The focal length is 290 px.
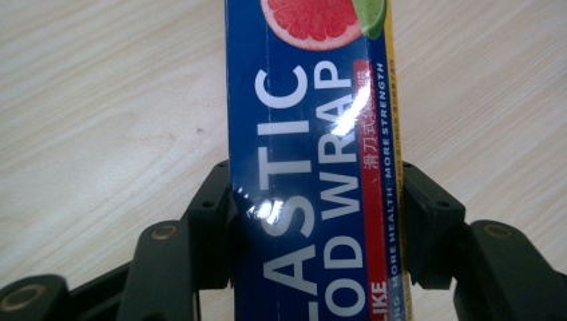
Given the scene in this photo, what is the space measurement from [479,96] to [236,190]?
0.595 feet

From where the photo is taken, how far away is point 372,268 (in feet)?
0.246

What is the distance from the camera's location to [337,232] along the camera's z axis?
76mm

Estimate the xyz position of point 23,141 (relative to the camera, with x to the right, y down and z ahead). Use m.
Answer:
(-0.125, -0.009, 0.139)

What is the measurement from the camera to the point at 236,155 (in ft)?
0.273

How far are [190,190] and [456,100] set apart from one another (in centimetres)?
17.1

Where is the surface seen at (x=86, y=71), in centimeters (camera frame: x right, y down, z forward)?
(-9.9, -4.5, 14.5)

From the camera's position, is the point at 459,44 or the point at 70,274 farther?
the point at 459,44

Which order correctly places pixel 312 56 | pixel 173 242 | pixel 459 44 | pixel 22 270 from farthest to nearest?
1. pixel 459 44
2. pixel 22 270
3. pixel 312 56
4. pixel 173 242

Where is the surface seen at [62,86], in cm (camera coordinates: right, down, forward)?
(-10.9, -3.7, 14.3)

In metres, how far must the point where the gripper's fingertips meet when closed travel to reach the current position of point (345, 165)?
0.035

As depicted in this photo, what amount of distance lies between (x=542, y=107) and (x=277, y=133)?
0.212 m

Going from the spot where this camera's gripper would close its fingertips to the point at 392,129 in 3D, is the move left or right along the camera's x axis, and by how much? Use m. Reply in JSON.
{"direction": "right", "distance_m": 0.020}

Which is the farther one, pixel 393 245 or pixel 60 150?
pixel 60 150

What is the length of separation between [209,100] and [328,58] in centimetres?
8.9

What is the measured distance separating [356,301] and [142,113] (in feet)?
0.436

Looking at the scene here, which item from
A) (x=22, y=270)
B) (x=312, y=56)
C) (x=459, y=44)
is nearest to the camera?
(x=312, y=56)

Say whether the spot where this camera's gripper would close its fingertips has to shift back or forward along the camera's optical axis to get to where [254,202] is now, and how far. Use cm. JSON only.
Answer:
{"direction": "back", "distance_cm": 3.1}

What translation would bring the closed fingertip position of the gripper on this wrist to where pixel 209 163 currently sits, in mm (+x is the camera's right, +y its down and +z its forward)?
(-50, -5, 42)

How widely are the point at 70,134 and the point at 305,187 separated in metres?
0.130

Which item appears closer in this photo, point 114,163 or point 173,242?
point 173,242

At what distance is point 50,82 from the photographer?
5.57 inches

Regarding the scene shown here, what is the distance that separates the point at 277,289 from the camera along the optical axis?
0.076 m

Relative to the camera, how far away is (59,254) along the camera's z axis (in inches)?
5.53

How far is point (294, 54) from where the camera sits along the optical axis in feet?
0.277

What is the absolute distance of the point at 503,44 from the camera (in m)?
0.190

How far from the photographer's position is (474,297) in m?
0.061
